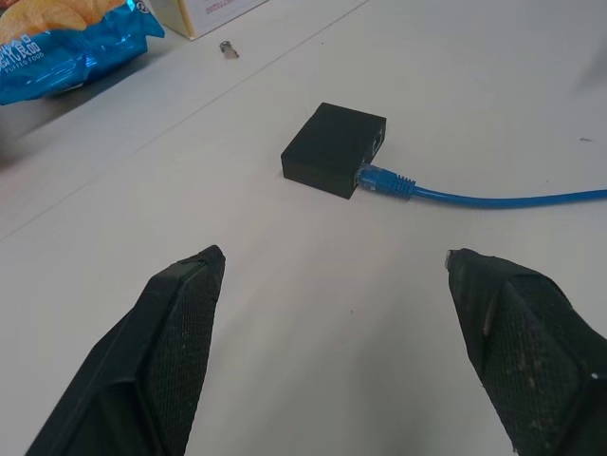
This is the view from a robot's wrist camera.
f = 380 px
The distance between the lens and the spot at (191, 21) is 33.4 cm.
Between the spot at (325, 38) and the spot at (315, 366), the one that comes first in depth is the spot at (315, 366).
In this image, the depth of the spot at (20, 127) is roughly 29.6 cm.
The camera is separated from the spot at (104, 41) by 28.1 cm.
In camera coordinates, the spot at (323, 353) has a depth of 16.1 cm.
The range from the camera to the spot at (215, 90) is 29.7 cm.
